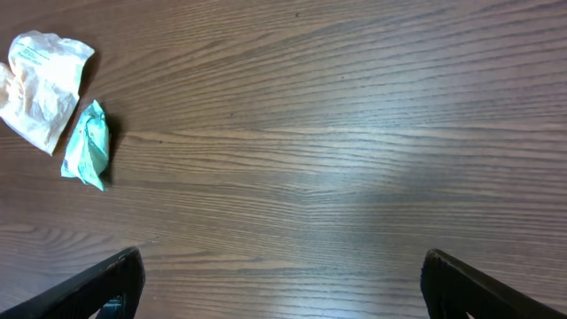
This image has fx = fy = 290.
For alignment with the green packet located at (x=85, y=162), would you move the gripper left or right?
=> left
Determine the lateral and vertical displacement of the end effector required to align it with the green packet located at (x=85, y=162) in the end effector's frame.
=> left: 11.3 inches, down: 4.2 inches
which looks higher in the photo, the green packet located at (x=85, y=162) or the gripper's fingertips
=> the green packet located at (x=85, y=162)
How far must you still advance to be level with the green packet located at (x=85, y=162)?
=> 11.9 inches
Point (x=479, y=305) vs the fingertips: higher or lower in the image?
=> lower
